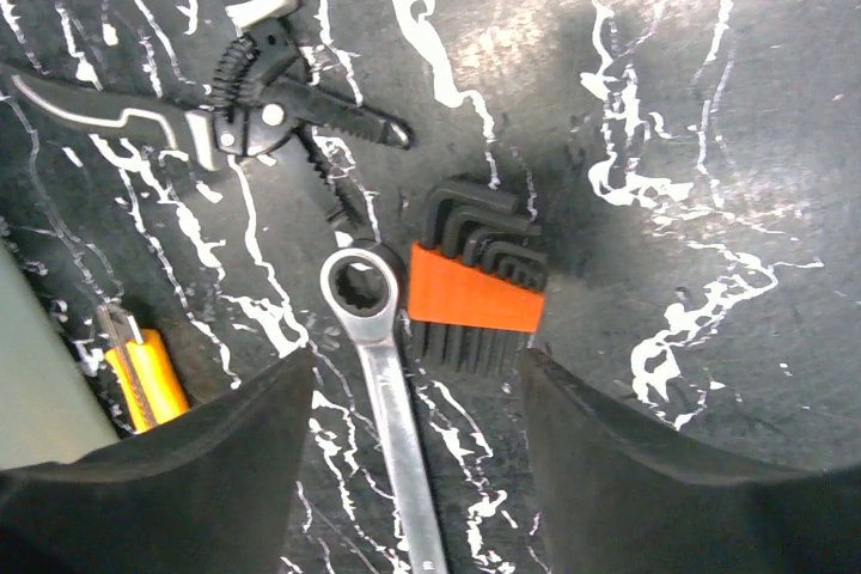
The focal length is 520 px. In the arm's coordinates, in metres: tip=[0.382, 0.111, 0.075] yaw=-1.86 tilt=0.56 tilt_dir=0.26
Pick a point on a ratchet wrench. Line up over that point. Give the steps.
Ratchet wrench: pixel (362, 269)
Spot straight below the gripper: (438, 291)
Offset right in the image ≈ -0.035 m
Offset up in the image ≈ 0.001 m
Image right, in the arm's axes = (cos(yaw), sin(yaw)) = (cos(-1.86), sin(-1.86)) = (-0.285, -0.958)
Image up, in the arm's axes = (-sin(yaw), cos(yaw)) = (0.958, -0.285)
Move = offset right * image right + offset up * image up = -0.035 * (-0.285, -0.958) + 0.001 * (0.958, -0.285) = (0.011, 0.033) m
Target = tip + move = (0.382, 0.111) + (0.011, 0.033) = (0.393, 0.144) m
Length of the move = sqrt(0.011^2 + 0.033^2) = 0.035 m
Lined up already (within 0.02 m)? 0.035 >= 0.02, so no
